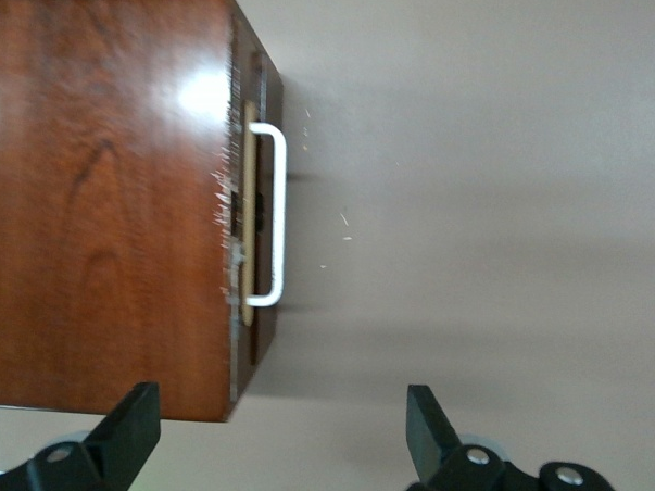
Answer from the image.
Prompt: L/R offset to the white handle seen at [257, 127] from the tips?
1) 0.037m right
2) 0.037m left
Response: 2

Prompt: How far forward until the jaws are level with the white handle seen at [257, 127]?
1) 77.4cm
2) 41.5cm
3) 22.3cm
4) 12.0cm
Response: 3

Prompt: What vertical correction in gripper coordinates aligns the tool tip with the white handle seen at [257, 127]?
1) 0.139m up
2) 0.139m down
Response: 1

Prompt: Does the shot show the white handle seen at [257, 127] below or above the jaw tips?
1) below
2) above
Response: 2

